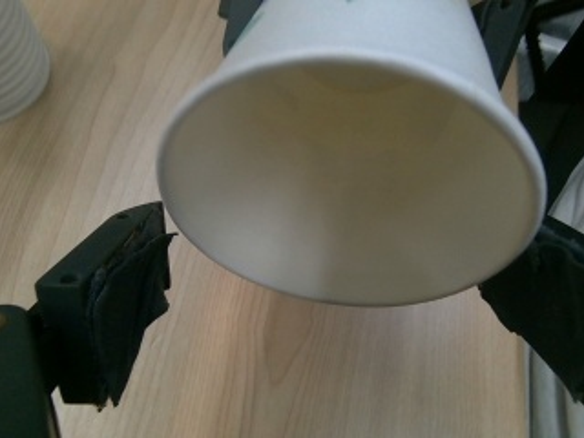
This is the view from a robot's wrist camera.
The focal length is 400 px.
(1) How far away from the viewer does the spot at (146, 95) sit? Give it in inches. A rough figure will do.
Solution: 9
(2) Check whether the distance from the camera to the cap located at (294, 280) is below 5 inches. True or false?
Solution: Not in this picture.
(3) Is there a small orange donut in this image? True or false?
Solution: False.
